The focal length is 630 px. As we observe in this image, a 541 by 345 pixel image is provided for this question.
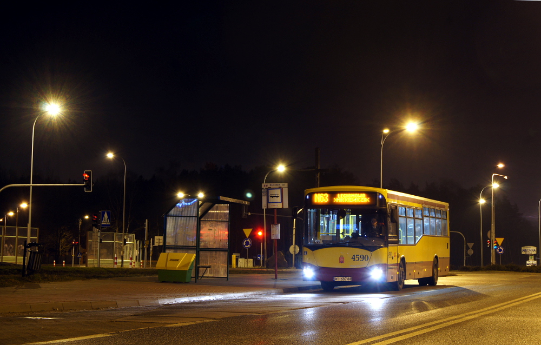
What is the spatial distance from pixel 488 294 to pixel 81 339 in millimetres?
13018

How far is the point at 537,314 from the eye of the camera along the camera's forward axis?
12445 millimetres

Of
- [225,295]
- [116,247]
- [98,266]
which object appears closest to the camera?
[225,295]

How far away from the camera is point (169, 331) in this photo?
32.1 feet

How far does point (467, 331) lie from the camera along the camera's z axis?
9.76 metres

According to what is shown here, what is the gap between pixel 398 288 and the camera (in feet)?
67.8

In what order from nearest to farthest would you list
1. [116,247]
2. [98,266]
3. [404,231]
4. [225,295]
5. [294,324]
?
[294,324] < [225,295] < [404,231] < [98,266] < [116,247]

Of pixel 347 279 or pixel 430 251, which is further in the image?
pixel 430 251

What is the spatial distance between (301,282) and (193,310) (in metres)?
11.3

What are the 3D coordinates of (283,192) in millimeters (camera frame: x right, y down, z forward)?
(520, 808, 25781)

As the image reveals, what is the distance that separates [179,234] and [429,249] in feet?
30.7

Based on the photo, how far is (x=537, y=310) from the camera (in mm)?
13375

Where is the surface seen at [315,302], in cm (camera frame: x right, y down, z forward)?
(112, 325, 1576)

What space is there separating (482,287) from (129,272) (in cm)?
1641

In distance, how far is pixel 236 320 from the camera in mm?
11383

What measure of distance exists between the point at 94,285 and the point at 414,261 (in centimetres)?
1080

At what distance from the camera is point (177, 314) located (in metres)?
12.7

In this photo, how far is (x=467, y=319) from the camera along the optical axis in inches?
452

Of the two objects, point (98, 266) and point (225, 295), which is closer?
point (225, 295)

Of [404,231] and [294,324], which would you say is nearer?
[294,324]

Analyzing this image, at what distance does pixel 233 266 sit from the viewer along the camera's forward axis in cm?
5234

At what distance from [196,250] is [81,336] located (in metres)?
12.6

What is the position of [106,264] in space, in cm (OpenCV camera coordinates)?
(-1204, 679, 4634)
